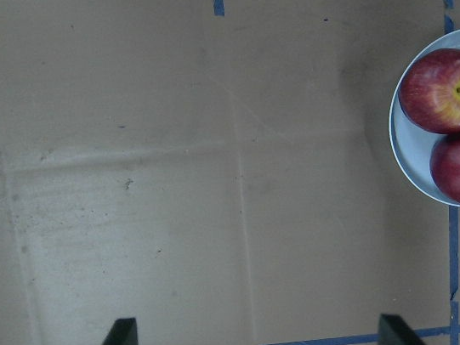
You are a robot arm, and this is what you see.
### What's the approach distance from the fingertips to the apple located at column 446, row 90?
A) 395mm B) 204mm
B

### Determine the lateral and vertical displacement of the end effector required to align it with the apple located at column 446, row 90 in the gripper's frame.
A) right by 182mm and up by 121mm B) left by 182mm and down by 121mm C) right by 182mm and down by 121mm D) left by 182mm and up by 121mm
A

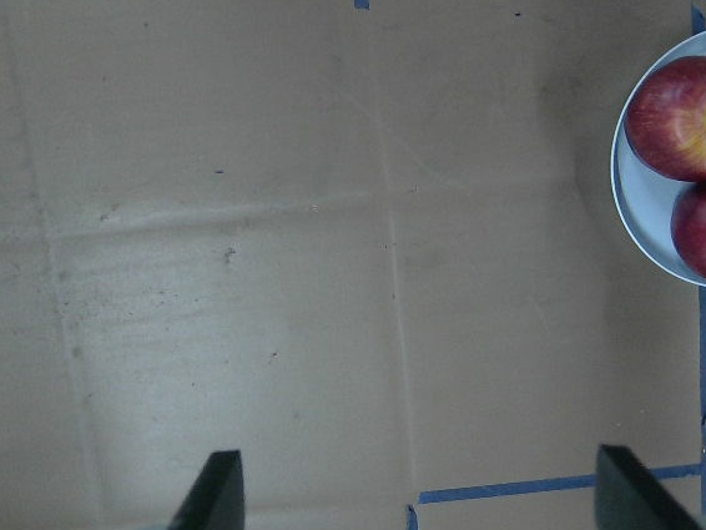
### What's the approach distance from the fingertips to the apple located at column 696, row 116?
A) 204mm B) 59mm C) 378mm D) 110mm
A

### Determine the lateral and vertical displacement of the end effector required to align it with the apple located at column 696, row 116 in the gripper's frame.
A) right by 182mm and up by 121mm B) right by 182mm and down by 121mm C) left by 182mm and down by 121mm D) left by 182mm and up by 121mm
A

